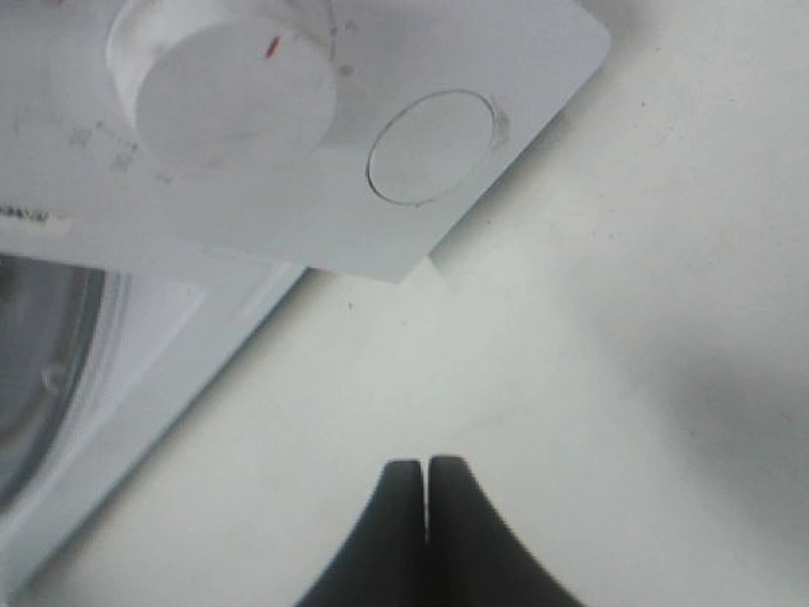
The round button at pixel column 429, row 149 — how wide is it in reality (cm)? 3.4 centimeters
what depth is the round button at pixel column 429, row 149 at
Measure in cm. 17.6 centimeters
